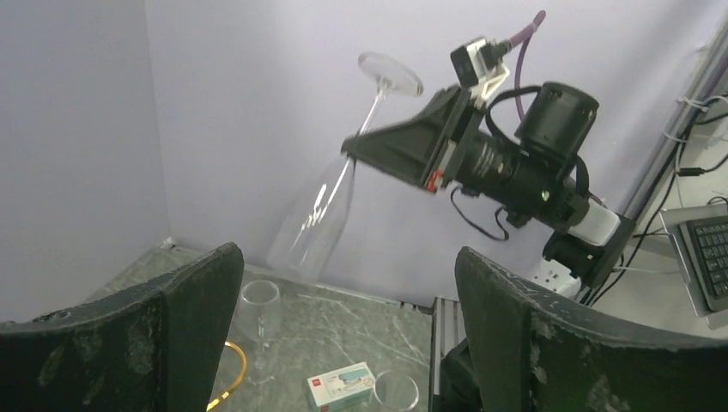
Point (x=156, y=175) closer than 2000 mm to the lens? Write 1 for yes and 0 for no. 1
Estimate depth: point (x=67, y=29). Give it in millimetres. Around 589 mm
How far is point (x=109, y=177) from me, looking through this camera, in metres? Around 0.736 m
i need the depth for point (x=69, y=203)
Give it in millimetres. Around 661 mm
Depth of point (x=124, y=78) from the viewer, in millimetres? Around 716 mm
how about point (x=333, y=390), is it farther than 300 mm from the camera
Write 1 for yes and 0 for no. 1
